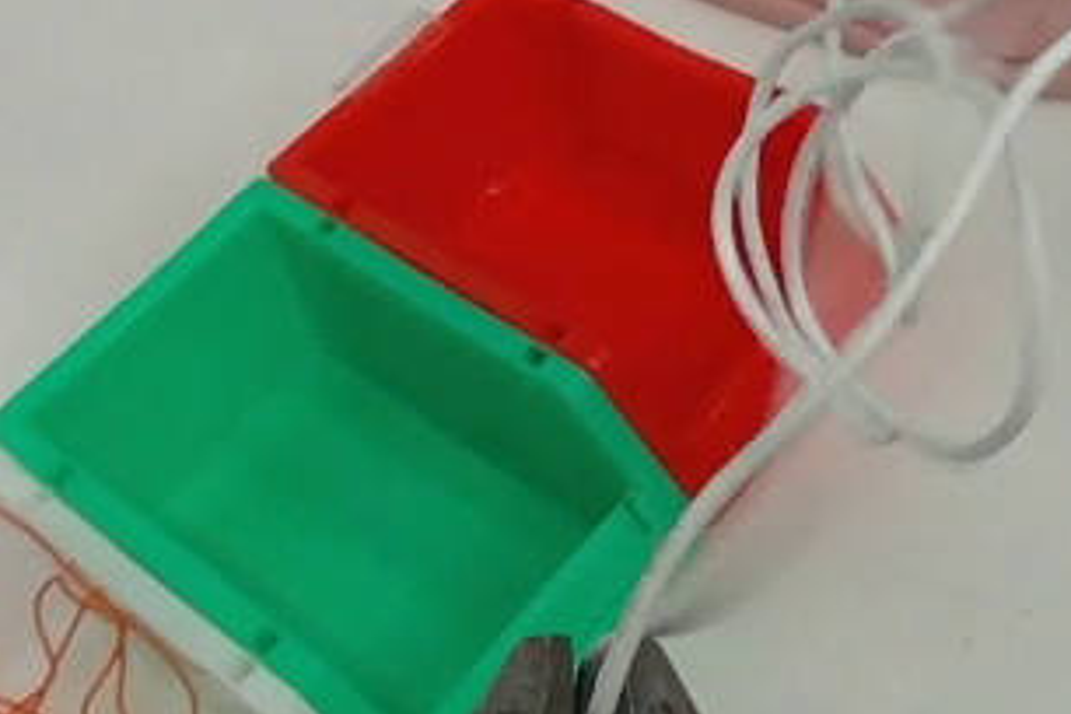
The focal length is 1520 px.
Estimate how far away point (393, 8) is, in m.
0.638
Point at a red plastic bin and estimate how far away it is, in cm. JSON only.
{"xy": [516, 155], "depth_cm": 57.0}
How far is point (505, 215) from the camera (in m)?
0.569
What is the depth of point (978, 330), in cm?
52.0
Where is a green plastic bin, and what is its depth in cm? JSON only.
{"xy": [362, 470], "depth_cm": 51.8}
